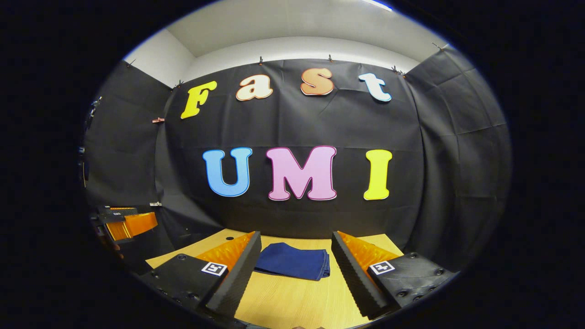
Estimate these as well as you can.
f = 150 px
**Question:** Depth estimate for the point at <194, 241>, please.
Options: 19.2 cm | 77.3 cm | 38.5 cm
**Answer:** 77.3 cm

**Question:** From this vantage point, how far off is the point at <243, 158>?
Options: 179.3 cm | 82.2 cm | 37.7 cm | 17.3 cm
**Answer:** 82.2 cm

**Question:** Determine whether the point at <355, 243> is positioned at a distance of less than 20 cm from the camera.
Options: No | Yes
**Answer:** Yes

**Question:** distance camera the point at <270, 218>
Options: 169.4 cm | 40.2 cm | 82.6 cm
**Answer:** 82.6 cm

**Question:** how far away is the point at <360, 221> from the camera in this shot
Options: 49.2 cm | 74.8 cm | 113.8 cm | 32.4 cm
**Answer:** 74.8 cm

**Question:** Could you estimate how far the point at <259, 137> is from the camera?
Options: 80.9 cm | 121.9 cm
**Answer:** 80.9 cm

